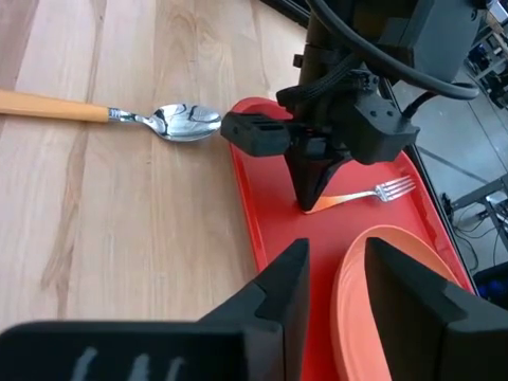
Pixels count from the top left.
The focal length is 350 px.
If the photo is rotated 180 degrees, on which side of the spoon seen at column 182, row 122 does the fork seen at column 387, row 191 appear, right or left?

left

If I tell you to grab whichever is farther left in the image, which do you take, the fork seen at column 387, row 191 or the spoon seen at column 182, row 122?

the spoon

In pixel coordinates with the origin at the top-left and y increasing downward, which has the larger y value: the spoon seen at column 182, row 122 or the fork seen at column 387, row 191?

the fork

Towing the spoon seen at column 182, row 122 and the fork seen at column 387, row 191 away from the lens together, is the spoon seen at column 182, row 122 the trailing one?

yes

